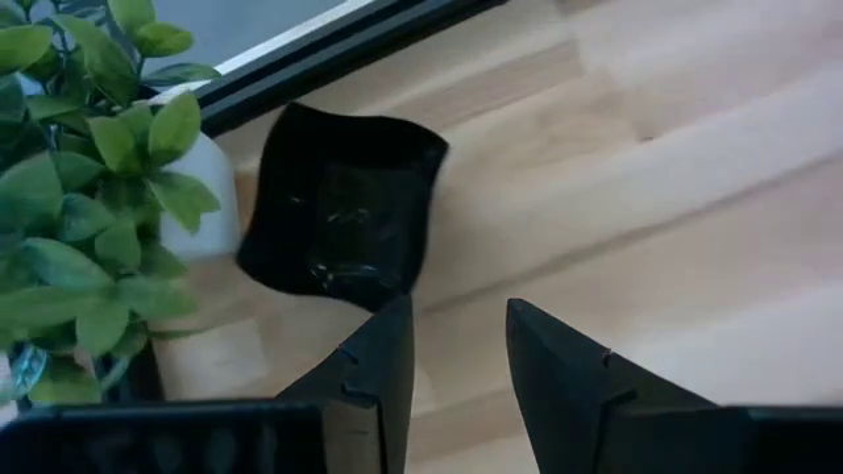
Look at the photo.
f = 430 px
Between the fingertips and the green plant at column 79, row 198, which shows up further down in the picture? the fingertips
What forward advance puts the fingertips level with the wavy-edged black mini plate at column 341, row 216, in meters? about 0.106 m
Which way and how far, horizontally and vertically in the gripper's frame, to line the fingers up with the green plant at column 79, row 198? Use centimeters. left by 11.9 cm; up by 2.3 cm
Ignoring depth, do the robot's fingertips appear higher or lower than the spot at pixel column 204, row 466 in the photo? higher
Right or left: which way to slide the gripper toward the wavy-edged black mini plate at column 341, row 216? left
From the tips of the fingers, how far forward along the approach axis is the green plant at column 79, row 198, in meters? about 0.032 m
